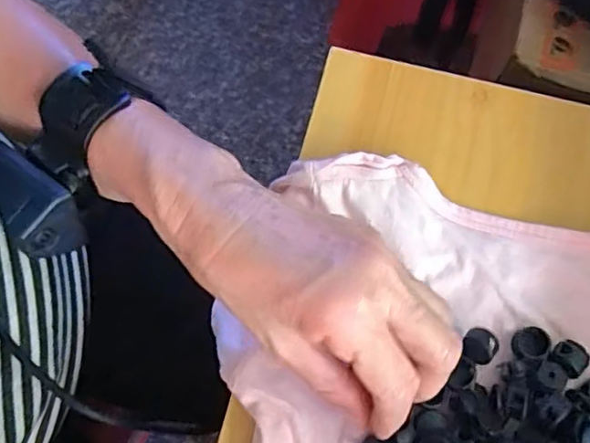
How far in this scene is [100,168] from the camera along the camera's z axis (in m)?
0.28

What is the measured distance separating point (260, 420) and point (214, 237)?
0.10 m

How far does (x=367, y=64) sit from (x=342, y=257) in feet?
0.54

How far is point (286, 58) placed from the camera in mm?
966

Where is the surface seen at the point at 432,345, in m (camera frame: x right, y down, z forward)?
(0.055, 0.050, 0.235)

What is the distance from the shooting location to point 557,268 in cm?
30.8

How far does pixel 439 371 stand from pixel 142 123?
6.83 inches

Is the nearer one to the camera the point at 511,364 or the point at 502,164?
the point at 511,364

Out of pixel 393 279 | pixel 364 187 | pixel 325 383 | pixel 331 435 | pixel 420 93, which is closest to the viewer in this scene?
pixel 393 279

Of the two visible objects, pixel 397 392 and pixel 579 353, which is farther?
pixel 579 353

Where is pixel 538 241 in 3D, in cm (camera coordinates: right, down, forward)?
(12.9, 1.1, 31.4)

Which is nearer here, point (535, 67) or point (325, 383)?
point (325, 383)

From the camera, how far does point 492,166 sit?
357 mm

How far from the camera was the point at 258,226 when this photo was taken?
241 mm

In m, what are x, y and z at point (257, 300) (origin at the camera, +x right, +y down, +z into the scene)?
(-0.015, 0.032, 0.237)

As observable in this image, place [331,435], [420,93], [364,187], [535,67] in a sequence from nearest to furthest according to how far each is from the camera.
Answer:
[331,435], [364,187], [420,93], [535,67]

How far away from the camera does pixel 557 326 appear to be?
0.30m

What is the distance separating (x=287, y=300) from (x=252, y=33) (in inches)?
32.20

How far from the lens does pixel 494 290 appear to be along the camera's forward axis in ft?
1.00

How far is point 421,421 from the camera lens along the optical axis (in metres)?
0.28

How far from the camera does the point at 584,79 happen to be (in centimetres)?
41.7

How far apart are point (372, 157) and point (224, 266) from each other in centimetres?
11.4

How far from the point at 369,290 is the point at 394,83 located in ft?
0.56
